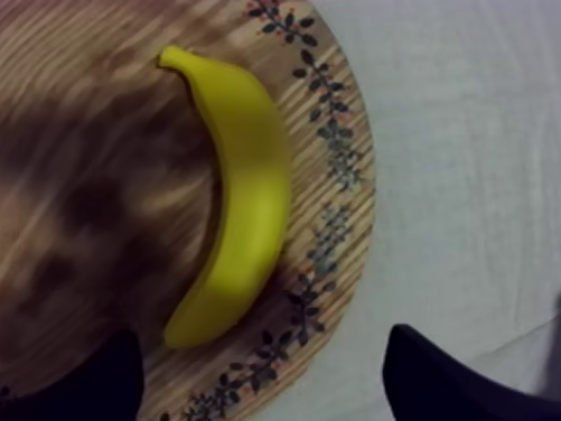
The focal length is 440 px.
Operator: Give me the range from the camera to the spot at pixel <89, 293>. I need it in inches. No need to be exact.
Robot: I'd say 9 inches.
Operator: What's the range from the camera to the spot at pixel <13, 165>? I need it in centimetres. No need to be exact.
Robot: 21 centimetres.
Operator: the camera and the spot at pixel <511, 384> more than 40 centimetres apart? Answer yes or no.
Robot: no
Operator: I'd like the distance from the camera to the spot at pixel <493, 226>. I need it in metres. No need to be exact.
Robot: Depth: 0.27 metres.
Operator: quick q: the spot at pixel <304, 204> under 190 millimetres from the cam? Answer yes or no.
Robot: no
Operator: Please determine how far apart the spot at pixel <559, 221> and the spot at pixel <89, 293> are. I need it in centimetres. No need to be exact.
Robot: They're about 33 centimetres apart.
